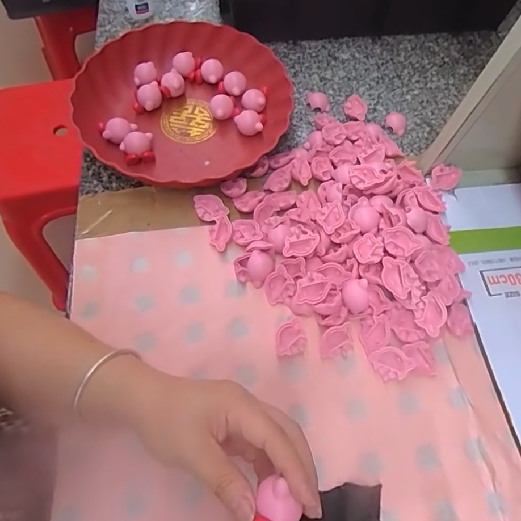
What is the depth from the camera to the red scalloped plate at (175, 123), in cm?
48.5
